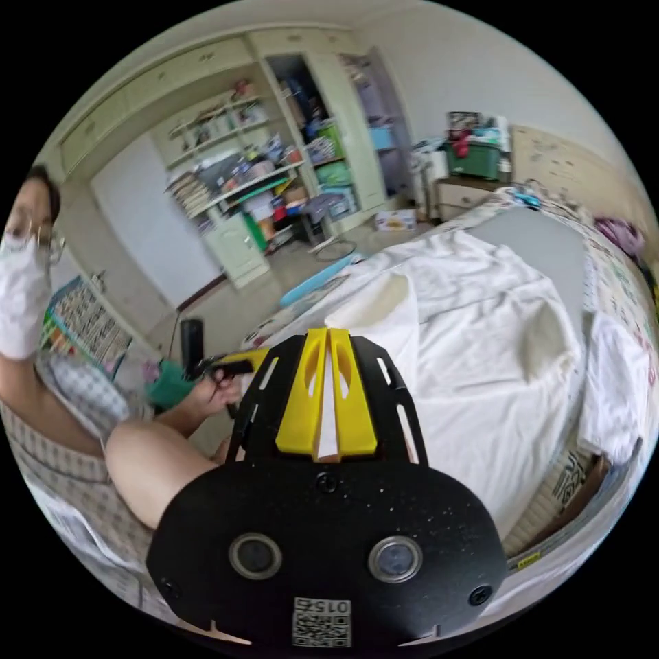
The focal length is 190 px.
1. When you look at this photo, can you tell me which of the two, the surface at (446, 313) or the surface at (431, 449), is positioned farther away from the camera that took it?
the surface at (446, 313)
2. When you look at this photo, can you tell me which of the two, the surface at (314, 222) or the surface at (395, 187), is positioned farther away from the camera that took it?
the surface at (395, 187)
3. When you look at this photo, can you tell me which of the two, the surface at (412, 272) or the surface at (268, 232), is positioned farther away from the camera that took it?
the surface at (268, 232)
